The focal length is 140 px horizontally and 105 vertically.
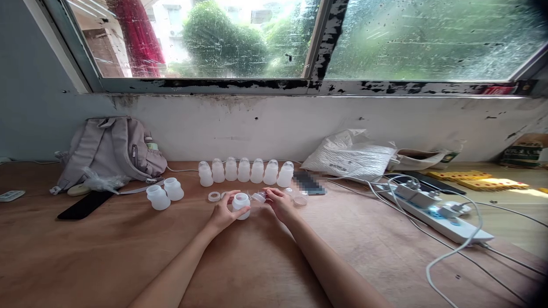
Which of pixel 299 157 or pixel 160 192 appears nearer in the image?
pixel 160 192

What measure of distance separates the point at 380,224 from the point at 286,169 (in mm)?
314

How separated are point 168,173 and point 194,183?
14.7 cm

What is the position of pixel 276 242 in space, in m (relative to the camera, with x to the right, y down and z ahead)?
(0.002, 0.292, 0.362)

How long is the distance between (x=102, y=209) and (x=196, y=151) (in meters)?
0.433

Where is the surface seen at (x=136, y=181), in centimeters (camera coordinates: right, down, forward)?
(-55.0, 15.4, 44.4)

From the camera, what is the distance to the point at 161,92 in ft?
1.596

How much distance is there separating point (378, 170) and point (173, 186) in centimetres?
74.9

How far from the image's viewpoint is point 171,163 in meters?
0.638

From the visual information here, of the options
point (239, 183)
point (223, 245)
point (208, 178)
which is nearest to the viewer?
point (223, 245)

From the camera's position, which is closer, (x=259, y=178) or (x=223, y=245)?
(x=223, y=245)

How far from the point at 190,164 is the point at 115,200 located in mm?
350

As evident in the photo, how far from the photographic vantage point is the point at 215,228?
292 mm

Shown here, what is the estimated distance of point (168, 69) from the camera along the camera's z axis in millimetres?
4284

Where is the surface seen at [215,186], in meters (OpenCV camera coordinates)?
(-0.232, 0.175, 0.524)

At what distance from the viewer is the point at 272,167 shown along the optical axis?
0.541 m

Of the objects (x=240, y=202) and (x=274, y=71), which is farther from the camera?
(x=274, y=71)

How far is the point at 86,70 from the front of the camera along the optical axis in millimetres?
361

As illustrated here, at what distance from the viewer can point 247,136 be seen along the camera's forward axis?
0.658 m

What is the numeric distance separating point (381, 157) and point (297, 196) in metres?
0.419

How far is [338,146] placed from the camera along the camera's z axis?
2.578 feet

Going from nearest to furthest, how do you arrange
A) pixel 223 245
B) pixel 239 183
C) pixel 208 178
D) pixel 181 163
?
1. pixel 223 245
2. pixel 208 178
3. pixel 239 183
4. pixel 181 163

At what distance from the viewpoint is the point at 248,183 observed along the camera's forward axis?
567 millimetres
